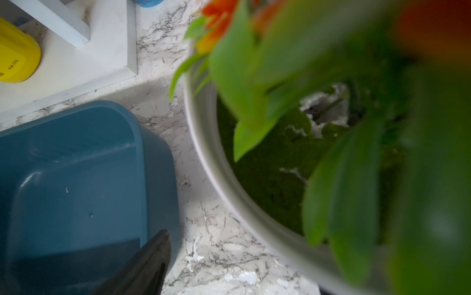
Tell me the along-axis distance from the gripper's tips to the dark teal storage box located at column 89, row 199.
[1] 8.3 cm
[2] 4.5 cm
Answer: 1
Lateral offset, tool tip to the dark teal storage box?
[1] 17.4 cm right
[2] 17.4 cm left
Answer: 2
